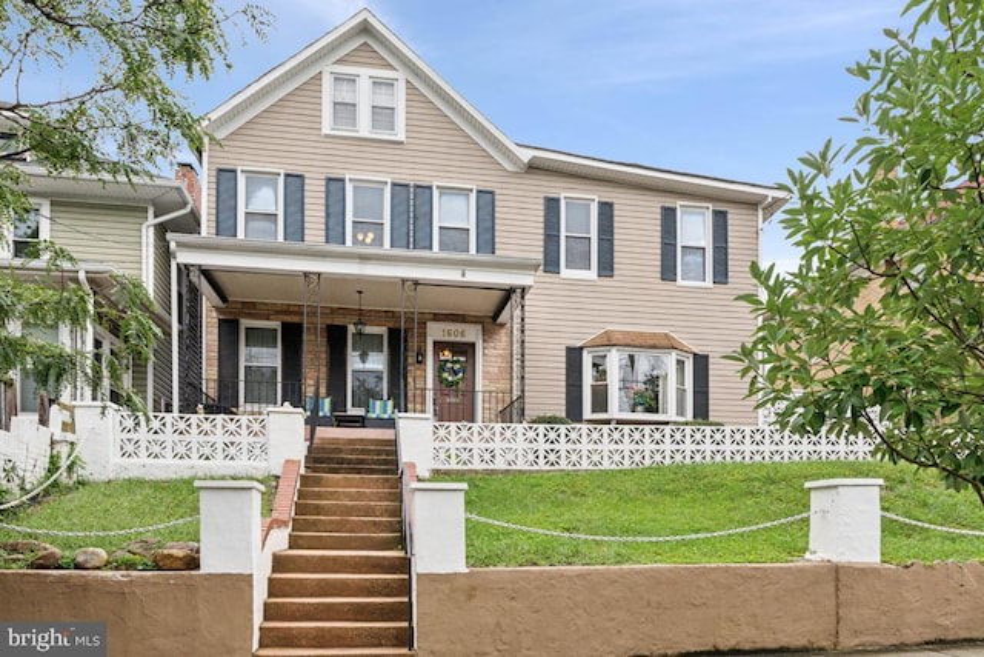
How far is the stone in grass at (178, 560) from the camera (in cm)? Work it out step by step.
Edges: (151, 559), (199, 559)
Physical span ≈ 39.7 cm
Span in pixels = 199 - 151 = 48 px
Focal length ≈ 850 px
Distance = focal length × physical span / span in pixels = 850 × 39.7 / 48 = 703.0 cm
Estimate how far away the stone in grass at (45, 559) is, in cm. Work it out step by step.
Edges: (28, 562), (60, 562)
Physical span ≈ 26.4 cm
Span in pixels = 60 - 28 = 32 px
Distance = focal length × physical span / span in pixels = 850 × 26.4 / 32 = 701.2 cm
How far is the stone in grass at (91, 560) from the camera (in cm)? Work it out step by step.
Edges: (73, 558), (109, 558)
Physical span ≈ 30.0 cm
Span in pixels = 109 - 73 = 36 px
Distance = focal length × physical span / span in pixels = 850 × 30.0 / 36 = 708.3 cm
